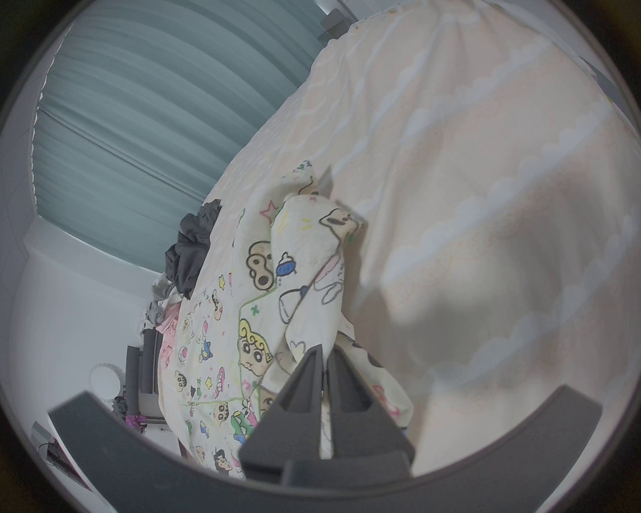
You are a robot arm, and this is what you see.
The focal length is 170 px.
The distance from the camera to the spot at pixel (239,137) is 1088mm.
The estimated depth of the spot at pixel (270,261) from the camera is 130mm.
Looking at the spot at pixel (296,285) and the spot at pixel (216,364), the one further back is the spot at pixel (216,364).
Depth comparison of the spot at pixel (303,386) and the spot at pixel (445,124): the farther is the spot at pixel (445,124).
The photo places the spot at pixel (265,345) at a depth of 118mm.
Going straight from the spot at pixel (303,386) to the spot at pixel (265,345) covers 71mm.
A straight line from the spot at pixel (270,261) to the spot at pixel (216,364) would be 247mm long.
